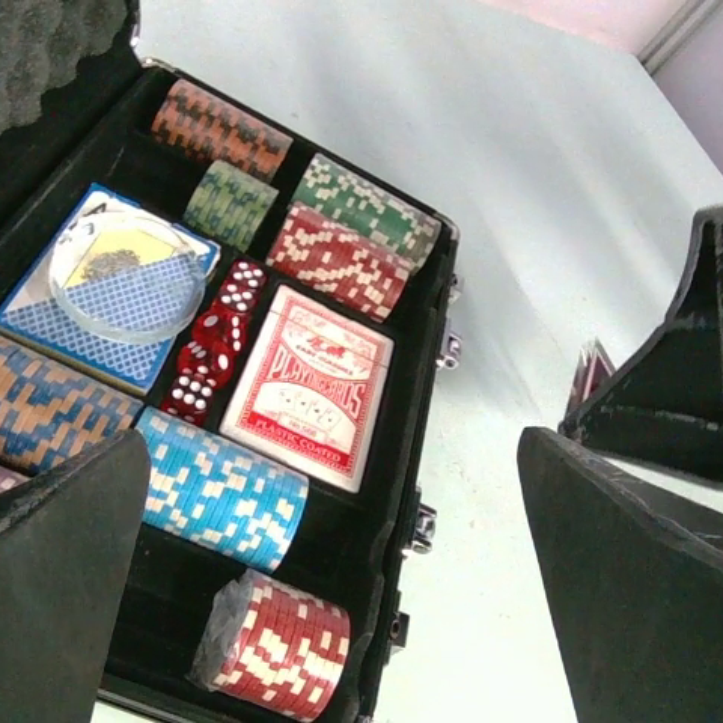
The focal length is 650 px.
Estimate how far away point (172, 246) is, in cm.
29.4
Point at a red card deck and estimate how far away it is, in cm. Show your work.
Location: (315, 386)
Edges: (248, 359), (378, 413)
Apparent size = √((378 - 248)² + (413 - 359)²) = 141 px
Physical size ≈ 6.5 cm
Distance = focal length × physical size / apparent size = 650 × 6.5 / 141 = 30.0 cm
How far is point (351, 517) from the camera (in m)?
0.270
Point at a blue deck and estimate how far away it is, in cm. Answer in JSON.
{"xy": [107, 288], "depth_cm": 26.9}
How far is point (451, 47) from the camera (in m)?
0.610
